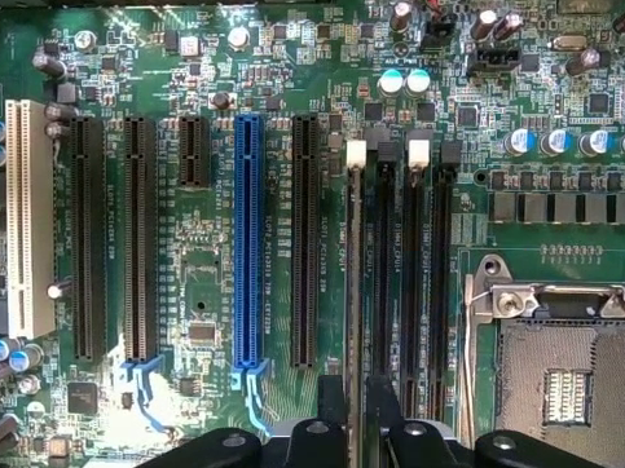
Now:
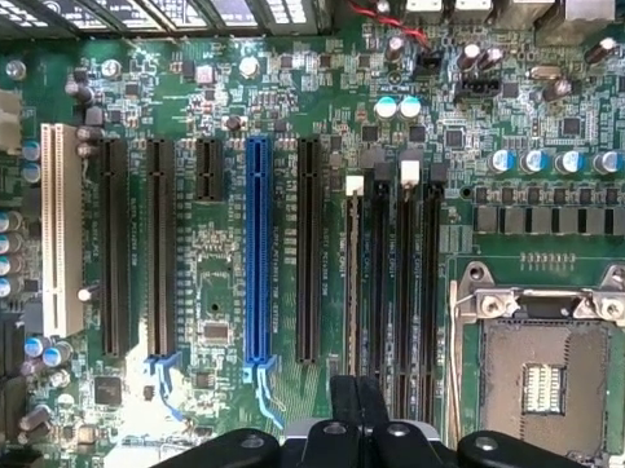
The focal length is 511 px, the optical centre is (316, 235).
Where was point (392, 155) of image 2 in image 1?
[398, 136]
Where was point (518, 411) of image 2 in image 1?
[538, 421]
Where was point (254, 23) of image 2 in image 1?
out of view
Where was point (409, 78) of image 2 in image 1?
[417, 49]
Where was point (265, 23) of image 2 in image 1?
out of view
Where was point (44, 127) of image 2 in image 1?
[9, 104]
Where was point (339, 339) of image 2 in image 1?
[339, 341]
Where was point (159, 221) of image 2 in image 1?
[138, 209]
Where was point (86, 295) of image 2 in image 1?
[56, 292]
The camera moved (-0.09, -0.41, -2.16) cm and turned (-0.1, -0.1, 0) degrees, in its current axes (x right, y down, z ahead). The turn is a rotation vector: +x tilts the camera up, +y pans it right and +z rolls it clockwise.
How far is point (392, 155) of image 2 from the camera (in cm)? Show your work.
Match in image 1: (398, 136)
Lens distortion: small
With the camera's turn undone = (398, 136) rotated by (0.1, 0.1, 0) degrees = (399, 135)
Shift in y = 135 - 155 = -20 px
Pixels from centre = 135 - 235 = -100 px
Depth = (focal length · move down - pixels from centre · move ahead) / shift = (511 · (-0.41) - (-100) · (-2.16)) / (-20) = (-209.51 - 216) / (-20) = -425.51 / (-20) = 21.3 cm
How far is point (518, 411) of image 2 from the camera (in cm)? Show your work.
Match in image 1: (538, 421)
Lens distortion: small
With the camera's turn undone = (538, 421) rotated by (0.1, 0.1, 0) degrees = (539, 420)
Shift in x = 539 - 518 = 21 px
Pixels from centre = 539 - 316 = 223 px
Depth = (focal length · move right - pixels from centre · move ahead) / shift = (511 · (-0.09) - 223 · (-2.16)) / 21 = (-45.99 - (-481.68)) / 21 = 435.69 / 21 = 20.7 cm
